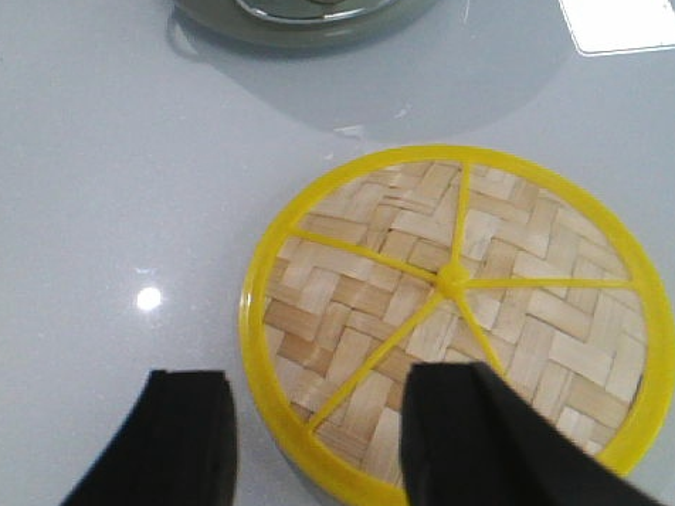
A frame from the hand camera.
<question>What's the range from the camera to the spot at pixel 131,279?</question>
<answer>Around 407 mm.</answer>
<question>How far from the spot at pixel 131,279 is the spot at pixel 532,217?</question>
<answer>Around 231 mm.</answer>
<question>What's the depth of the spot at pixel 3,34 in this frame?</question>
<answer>Around 521 mm.</answer>
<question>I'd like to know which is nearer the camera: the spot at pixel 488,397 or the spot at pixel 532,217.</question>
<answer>The spot at pixel 488,397.</answer>
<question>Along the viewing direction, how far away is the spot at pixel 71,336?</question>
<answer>Around 389 mm.</answer>
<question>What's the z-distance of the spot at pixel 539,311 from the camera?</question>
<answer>Around 351 mm.</answer>
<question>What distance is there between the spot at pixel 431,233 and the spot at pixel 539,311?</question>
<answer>Around 67 mm.</answer>
